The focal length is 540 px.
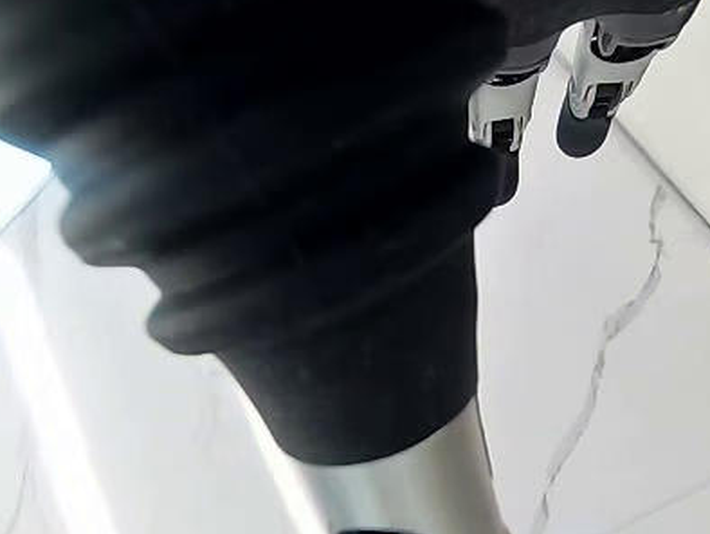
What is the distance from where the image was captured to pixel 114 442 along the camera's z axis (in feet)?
2.099

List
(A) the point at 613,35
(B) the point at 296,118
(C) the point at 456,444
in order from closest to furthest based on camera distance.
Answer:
(B) the point at 296,118, (C) the point at 456,444, (A) the point at 613,35

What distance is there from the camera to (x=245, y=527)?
0.558 meters

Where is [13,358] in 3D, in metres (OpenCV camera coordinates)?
(-0.471, 0.126, 0.736)

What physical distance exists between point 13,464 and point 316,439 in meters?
0.810

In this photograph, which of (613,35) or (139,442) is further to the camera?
(139,442)

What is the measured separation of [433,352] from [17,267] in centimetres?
86.3

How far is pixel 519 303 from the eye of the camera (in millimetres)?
574

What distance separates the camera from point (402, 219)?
5.5cm

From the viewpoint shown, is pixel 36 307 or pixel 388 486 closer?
pixel 388 486

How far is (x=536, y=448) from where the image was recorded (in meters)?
0.530

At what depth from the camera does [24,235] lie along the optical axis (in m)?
0.779

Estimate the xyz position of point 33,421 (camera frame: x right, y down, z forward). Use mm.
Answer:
(-427, 204, 699)

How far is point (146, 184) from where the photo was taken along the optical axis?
0.168ft

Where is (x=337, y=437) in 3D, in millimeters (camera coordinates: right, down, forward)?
(-2, 20, 61)

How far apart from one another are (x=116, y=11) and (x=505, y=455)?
565 millimetres

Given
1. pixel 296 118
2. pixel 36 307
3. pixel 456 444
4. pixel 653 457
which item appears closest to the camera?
pixel 296 118

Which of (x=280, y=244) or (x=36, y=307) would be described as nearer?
(x=280, y=244)

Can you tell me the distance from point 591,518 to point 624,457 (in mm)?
66

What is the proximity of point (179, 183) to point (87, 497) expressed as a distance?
717 mm

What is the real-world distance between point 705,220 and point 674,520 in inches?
10.48

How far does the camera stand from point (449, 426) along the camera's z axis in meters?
0.068

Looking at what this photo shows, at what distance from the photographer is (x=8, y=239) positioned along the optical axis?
0.791 m
